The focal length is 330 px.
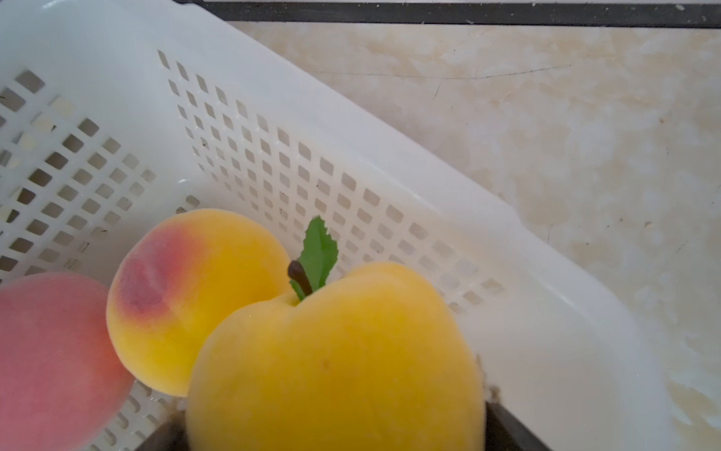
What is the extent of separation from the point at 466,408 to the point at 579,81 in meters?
0.259

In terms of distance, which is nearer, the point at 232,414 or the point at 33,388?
the point at 232,414

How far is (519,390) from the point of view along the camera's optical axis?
0.406 ft

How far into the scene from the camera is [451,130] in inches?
9.35

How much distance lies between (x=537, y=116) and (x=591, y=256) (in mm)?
95

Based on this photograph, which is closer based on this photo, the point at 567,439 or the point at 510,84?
the point at 567,439

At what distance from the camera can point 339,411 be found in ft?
0.230

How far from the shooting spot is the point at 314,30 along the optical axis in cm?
25.7

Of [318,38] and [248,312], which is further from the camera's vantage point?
[318,38]

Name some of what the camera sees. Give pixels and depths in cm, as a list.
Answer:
- basket [537, 311]: 11.3 cm

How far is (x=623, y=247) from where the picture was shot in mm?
222

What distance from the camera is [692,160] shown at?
242 millimetres

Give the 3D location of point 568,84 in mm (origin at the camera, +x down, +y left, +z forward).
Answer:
(-94, -148, 253)

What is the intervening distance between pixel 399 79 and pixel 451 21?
79 millimetres

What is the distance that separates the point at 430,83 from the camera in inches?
9.72

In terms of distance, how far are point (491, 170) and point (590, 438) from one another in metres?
0.162

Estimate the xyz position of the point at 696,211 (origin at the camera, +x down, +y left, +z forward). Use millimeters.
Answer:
(-7, -218, 232)

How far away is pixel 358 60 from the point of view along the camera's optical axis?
0.250 meters
